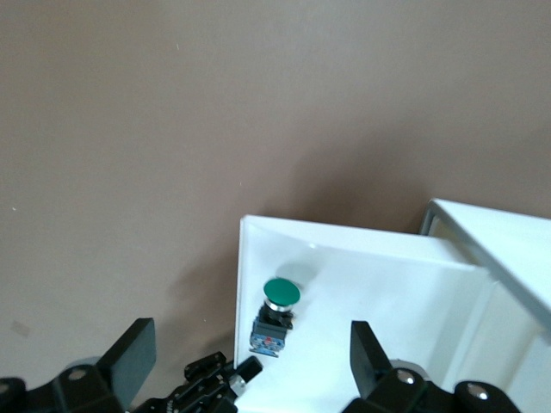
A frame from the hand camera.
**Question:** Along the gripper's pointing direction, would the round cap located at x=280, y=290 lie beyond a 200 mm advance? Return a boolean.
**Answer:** False

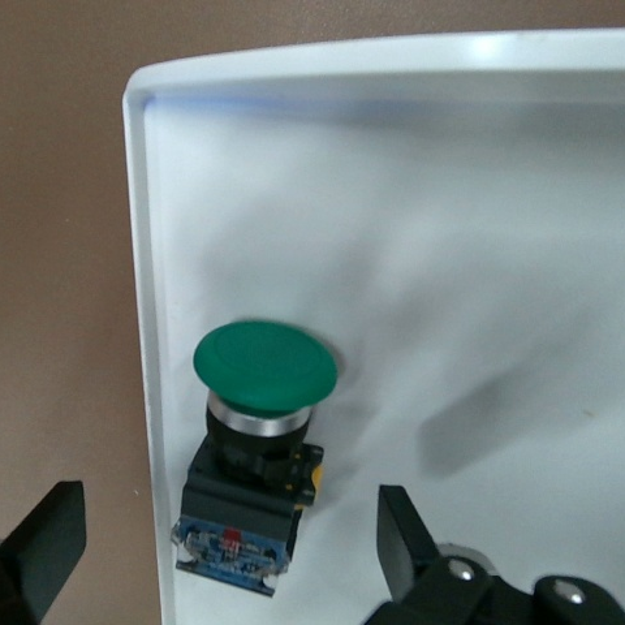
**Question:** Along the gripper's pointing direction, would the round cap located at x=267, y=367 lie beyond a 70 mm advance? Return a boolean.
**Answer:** False

